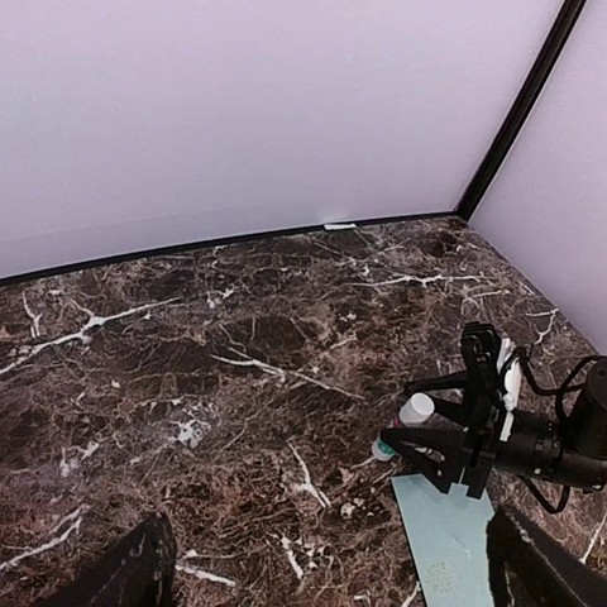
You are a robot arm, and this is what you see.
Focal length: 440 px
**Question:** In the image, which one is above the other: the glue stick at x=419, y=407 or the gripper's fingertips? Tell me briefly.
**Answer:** In the image, the glue stick at x=419, y=407 is above the gripper's fingertips.

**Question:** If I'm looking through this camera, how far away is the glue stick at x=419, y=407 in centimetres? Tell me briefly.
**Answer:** About 36.3 cm.

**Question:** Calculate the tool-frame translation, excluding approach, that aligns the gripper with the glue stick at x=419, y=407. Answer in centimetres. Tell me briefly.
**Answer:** The gripper should go 7.9 cm right and 14.1 cm down.

